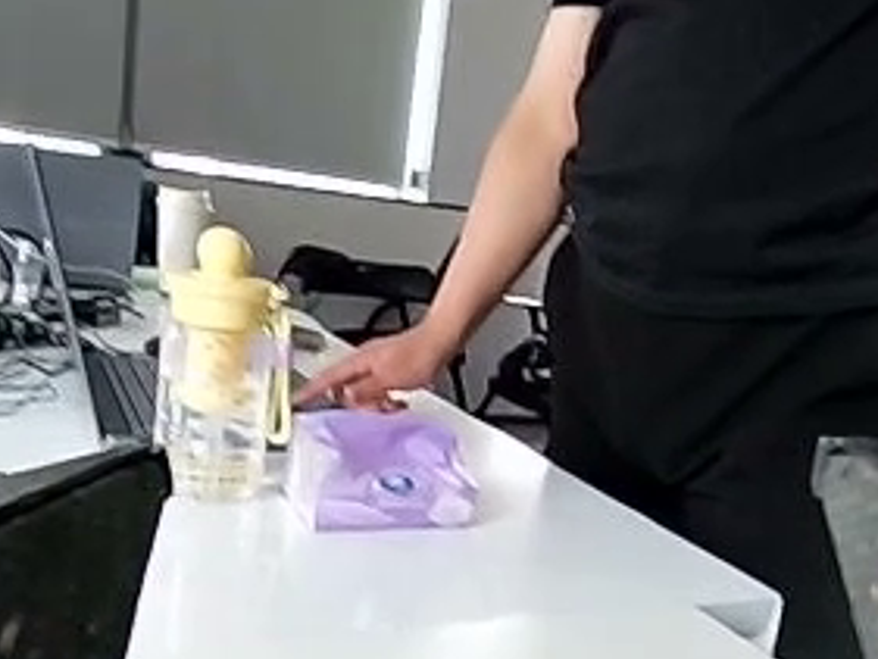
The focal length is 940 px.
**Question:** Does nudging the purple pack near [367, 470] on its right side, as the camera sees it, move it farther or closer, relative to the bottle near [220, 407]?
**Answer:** Closer

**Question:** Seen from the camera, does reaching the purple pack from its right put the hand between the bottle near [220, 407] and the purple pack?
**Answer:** No

